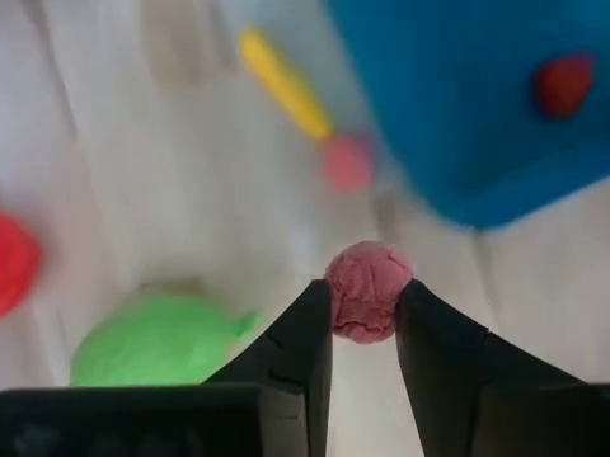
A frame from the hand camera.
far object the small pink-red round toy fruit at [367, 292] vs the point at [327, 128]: the point at [327, 128]
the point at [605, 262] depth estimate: 19 centimeters
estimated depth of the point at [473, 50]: 19 centimeters
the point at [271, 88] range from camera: 20 centimeters
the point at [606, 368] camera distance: 19 centimeters
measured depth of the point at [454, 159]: 20 centimeters
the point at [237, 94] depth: 21 centimeters
